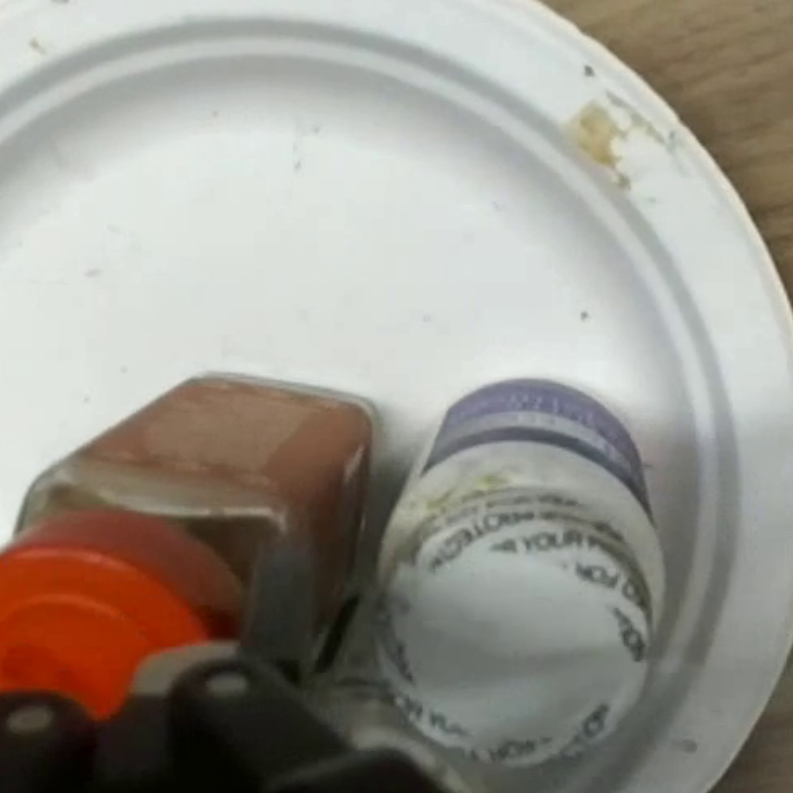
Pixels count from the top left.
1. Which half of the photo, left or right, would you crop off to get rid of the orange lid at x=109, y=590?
left
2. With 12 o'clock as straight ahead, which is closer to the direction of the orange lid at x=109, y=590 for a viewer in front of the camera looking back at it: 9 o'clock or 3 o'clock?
3 o'clock
